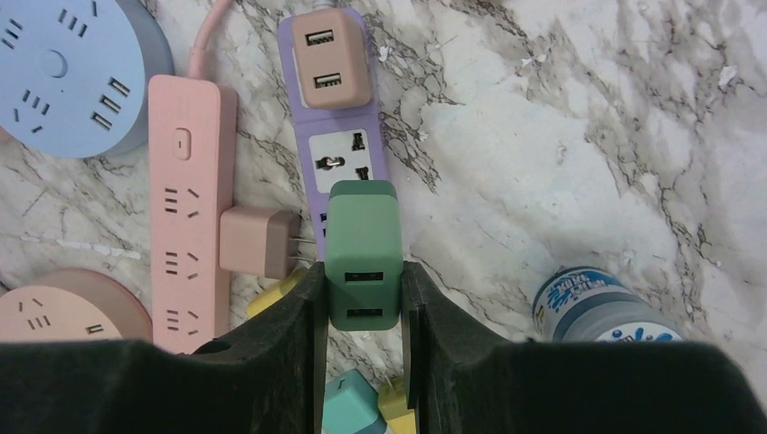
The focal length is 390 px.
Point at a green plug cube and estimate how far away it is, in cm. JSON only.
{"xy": [363, 244], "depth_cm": 12.8}
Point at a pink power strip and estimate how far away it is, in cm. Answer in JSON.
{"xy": [193, 106], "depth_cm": 22.6}
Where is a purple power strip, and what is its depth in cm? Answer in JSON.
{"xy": [315, 122], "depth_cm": 22.3}
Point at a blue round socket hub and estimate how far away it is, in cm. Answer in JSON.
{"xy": [83, 47], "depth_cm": 21.9}
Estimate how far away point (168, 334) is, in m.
0.267
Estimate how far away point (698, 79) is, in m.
0.233
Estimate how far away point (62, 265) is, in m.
0.289
